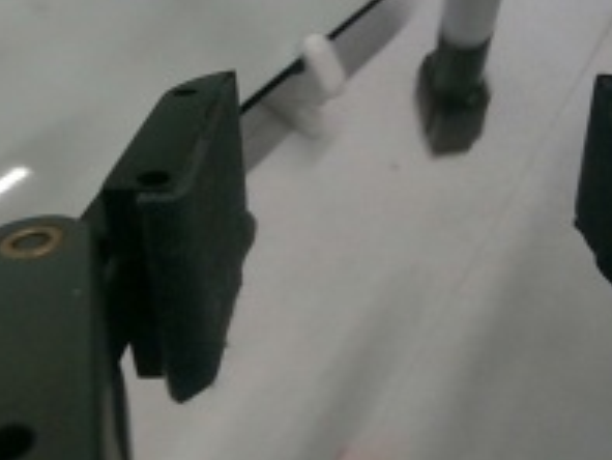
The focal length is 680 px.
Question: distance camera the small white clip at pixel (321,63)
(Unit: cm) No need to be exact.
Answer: Roughly 23 cm from the viewpoint.

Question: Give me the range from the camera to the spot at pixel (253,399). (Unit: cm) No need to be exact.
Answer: Depth: 20 cm.

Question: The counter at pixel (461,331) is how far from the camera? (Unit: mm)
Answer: About 229 mm from the camera.

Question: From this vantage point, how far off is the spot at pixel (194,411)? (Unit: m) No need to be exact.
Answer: Its depth is about 0.19 m.

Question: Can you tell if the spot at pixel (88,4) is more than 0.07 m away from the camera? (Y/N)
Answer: Y

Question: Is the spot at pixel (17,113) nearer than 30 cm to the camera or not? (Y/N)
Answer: Y

